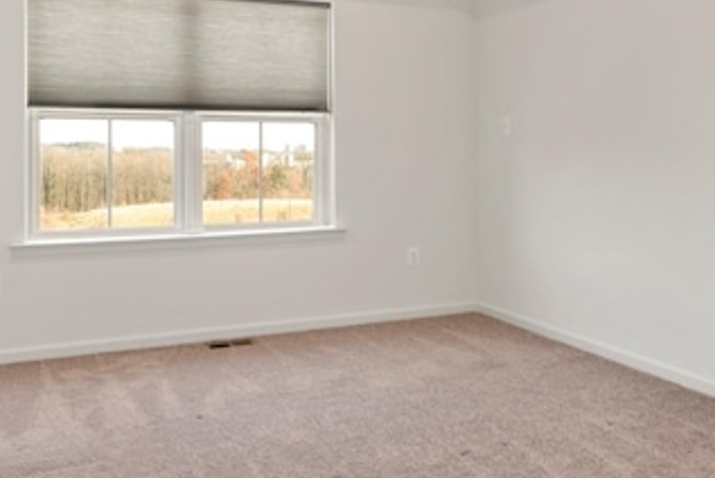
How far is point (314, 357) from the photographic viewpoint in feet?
13.5

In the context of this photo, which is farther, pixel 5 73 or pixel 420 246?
pixel 420 246

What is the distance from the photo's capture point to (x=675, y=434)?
2.95m

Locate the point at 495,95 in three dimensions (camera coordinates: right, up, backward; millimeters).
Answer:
(938, 978, -4817)

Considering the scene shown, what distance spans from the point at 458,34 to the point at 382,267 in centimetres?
170

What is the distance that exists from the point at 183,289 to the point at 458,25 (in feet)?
8.38

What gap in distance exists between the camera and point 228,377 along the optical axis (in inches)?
149

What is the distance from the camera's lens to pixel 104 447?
2.93 meters

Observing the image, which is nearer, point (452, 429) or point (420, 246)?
point (452, 429)

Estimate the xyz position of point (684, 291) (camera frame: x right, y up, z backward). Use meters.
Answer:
(1.60, -0.25, -3.52)

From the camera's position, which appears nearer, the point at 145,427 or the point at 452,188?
the point at 145,427

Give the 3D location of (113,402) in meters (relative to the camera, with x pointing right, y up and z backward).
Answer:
(-1.11, -0.74, -3.44)

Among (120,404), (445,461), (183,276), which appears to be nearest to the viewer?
(445,461)

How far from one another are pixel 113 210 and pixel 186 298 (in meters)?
0.67

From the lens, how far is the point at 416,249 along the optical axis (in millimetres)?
4979

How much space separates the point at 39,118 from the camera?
408 cm

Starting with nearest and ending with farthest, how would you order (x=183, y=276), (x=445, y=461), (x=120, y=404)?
(x=445, y=461) → (x=120, y=404) → (x=183, y=276)

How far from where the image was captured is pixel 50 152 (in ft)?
13.6

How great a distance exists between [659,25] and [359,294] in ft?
8.10

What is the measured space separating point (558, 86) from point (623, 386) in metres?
1.77

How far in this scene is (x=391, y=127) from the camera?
481 cm

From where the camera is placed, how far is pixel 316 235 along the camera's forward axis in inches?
185

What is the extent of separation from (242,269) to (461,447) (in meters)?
2.10
